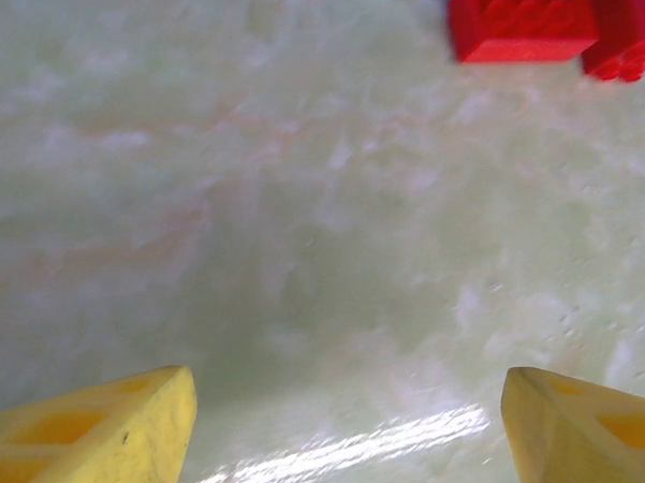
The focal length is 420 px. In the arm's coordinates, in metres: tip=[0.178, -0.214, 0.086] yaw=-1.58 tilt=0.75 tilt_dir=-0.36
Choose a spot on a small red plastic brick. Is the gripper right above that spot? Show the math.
Small red plastic brick: pixel (504, 20)
Spot straight below the gripper: (292, 339)
Gap right in the image ≈ 0.084 m
Gap up in the image ≈ 0.138 m
Image right, in the arm's axes = (cos(yaw), sin(yaw)) = (cos(-1.58), sin(-1.58)) = (-0.009, -1.000)
Image up, in the arm's axes = (-sin(yaw), cos(yaw)) = (1.000, -0.009)
Move = gap right × image right + gap up × image up = 0.084 × (-0.009, -1.000) + 0.138 × (1.000, -0.009) = (0.137, -0.085) m
Target = tip + move = (0.178, -0.214) + (0.137, -0.085) = (0.315, -0.299) m
Length of the move = √(0.137² + (-0.085)²) = 0.161 m
Lined up (within 0.02 m)? 0.161 ≥ 0.02, so no
